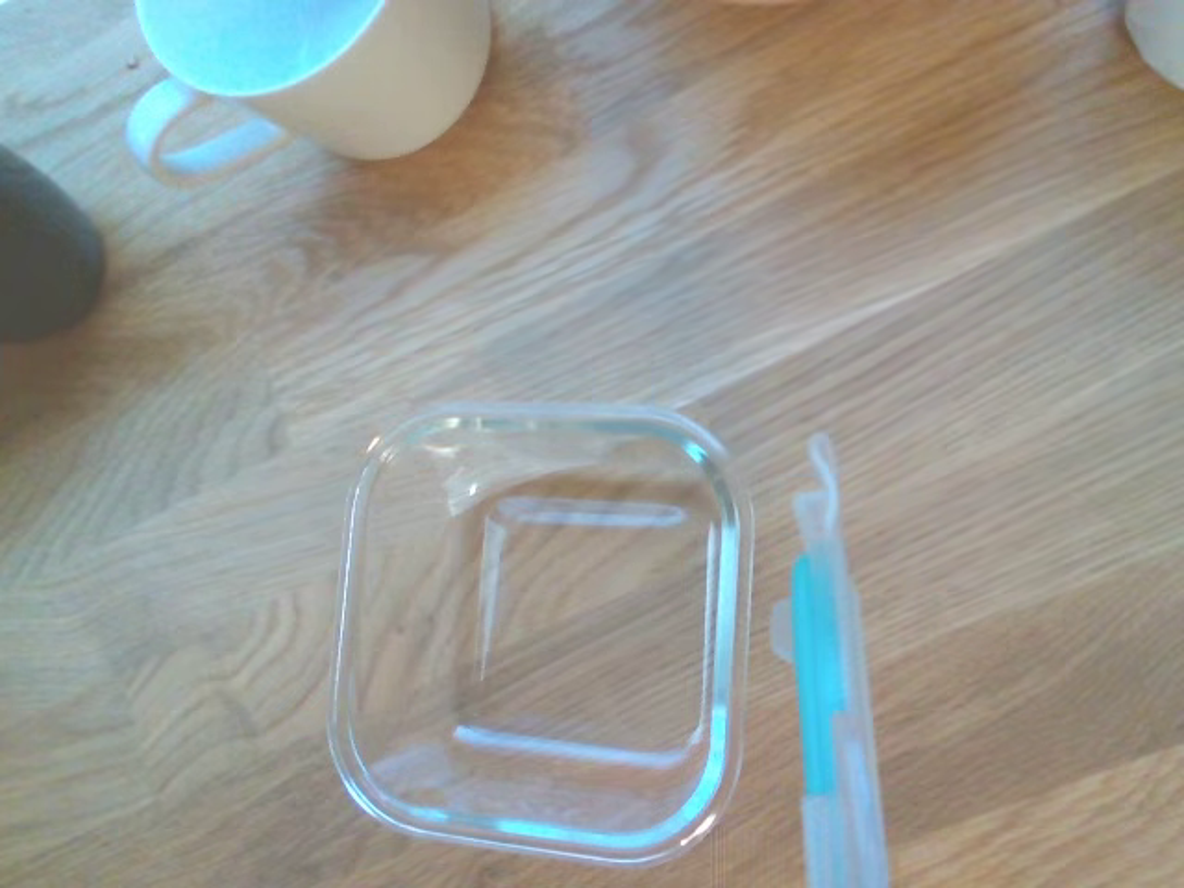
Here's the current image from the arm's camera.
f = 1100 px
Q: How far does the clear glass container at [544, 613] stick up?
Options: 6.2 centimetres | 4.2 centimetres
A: 4.2 centimetres
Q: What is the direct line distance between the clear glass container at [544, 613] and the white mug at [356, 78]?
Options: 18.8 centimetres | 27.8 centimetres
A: 18.8 centimetres
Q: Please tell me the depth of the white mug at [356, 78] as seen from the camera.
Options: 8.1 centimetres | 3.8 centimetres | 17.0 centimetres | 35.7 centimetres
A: 35.7 centimetres
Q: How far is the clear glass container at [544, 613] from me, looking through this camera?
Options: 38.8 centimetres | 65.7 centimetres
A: 38.8 centimetres
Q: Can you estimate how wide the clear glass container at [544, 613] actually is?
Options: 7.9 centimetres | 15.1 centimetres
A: 15.1 centimetres
